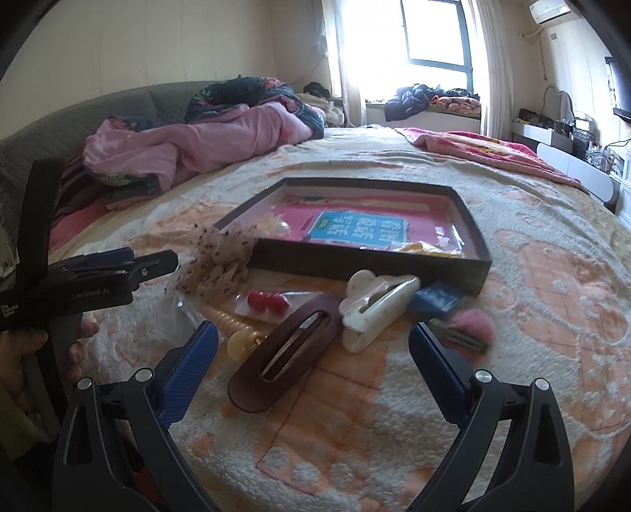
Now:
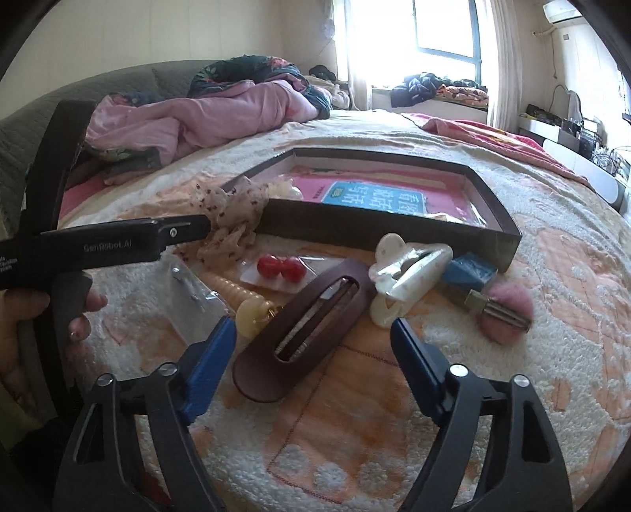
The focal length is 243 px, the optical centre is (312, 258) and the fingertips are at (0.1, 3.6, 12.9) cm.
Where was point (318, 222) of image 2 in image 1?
[302, 258]
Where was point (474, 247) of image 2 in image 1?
[444, 275]
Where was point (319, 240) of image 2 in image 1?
[304, 273]
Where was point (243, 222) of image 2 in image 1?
[235, 260]
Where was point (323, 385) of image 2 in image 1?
[302, 399]
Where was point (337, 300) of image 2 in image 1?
[313, 329]
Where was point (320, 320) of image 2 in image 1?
[299, 346]
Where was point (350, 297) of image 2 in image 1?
[324, 328]
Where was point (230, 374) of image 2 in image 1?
[226, 391]
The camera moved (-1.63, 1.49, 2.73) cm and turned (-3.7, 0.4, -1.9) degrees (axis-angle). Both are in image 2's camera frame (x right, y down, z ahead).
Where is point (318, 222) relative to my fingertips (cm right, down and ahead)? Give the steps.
Match in image 1: (302, 258)
Lens distortion: small
With the camera's turn undone = (302, 258) rotated by (3.7, -0.4, 1.9) degrees = (301, 242)
Shift in y = 242 − 222 = 20 px
Pixels from centre = 242 − 258 = -16 px
Depth = (focal length × move down − pixels from centre × move ahead) / shift = (243 × 1.49 − (-16) × 2.73) / 20 = (362.07 − (-43.68)) / 20 = 405.75 / 20 = 20.3 cm
Right of the camera = (x − centre x) × depth / focal length = (318 − 312) × 20.3 / 243 = 0.5 cm
Down from the camera = (y − centre y) × depth / focal length = (222 − 258) × 20.3 / 243 = -3.0 cm
Offset = (right, down, depth) − fingertips = (0.5, -3.0, 20.3) − (0.1, 3.6, 12.9) = (0.4, -6.6, 7.4) cm
Between the fingers? no
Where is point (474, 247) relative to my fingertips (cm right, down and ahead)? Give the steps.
Match in image 1: (444, 275)
Lens distortion: too large to triangulate
Depth by eye ≈ 16.3 cm
Right of the camera ≈ 12.9 cm
Down from the camera ≈ -0.8 cm
Offset = (right, down, depth) − fingertips = (12.9, -0.8, 16.3) − (0.1, 3.6, 12.9) = (12.8, -4.4, 3.4) cm
Between the fingers? no
